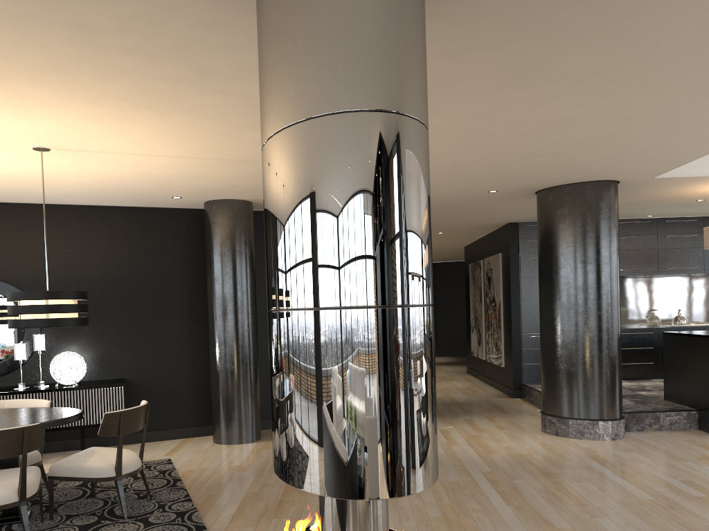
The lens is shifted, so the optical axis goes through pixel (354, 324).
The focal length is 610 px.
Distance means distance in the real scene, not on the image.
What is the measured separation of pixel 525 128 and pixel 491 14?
1.88 metres

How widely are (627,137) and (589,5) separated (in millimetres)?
2401

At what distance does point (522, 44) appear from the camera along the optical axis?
296 cm

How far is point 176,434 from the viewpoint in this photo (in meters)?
7.21

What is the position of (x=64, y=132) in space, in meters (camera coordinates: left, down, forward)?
(1.96, -1.30, 4.13)

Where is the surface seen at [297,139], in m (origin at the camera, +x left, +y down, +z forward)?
(0.18, -0.59, 1.94)

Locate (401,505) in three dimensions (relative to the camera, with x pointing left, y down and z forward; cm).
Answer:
(-35, 136, 455)

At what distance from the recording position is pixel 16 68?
10.0 feet

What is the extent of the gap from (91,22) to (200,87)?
0.83m

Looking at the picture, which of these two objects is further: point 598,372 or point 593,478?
point 598,372

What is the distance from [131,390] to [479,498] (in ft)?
14.0

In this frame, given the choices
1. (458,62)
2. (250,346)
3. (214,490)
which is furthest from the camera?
(250,346)

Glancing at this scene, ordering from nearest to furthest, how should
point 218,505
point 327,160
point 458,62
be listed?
point 327,160, point 458,62, point 218,505

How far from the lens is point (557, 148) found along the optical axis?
4.99 m

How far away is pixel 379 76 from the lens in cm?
184

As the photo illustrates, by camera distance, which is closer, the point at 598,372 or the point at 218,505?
the point at 218,505

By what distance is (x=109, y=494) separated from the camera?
16.5 ft

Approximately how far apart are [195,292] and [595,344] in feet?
15.0

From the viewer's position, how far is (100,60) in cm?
299

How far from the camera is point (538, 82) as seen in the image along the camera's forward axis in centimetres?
348

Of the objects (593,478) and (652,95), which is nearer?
(652,95)

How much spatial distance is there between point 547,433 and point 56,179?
5.65m

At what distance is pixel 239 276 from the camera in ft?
22.3
